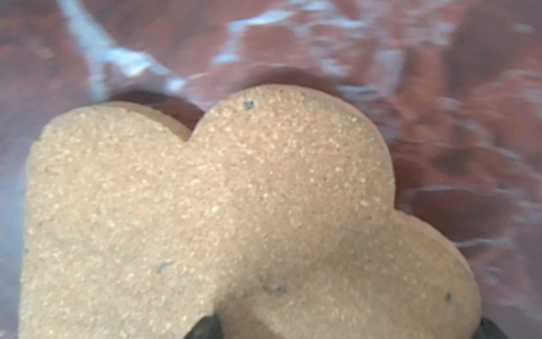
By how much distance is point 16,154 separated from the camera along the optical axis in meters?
0.11

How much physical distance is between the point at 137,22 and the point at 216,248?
0.188 ft

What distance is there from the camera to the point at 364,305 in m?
0.09

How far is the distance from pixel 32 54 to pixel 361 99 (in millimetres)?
86

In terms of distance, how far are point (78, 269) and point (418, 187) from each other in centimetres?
9.3

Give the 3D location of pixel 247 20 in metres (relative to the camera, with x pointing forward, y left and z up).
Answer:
(0.087, 0.005, 0.034)

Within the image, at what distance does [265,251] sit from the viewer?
0.316 ft

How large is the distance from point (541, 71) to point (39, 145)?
4.92 inches

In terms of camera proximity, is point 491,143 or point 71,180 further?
point 71,180

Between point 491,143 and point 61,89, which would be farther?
point 61,89

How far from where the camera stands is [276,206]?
0.302 ft

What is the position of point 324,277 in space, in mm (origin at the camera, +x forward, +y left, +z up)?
(94, -14, -26)

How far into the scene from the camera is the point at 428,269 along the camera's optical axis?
86 millimetres

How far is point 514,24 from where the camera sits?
2.79 inches

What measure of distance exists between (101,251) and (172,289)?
21 millimetres

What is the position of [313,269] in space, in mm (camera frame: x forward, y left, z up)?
(94, -12, -23)

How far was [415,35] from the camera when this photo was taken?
78 millimetres

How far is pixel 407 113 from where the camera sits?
0.08 metres

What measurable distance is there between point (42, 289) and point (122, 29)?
0.07 meters

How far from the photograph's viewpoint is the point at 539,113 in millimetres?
75

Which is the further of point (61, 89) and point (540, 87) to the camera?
point (61, 89)
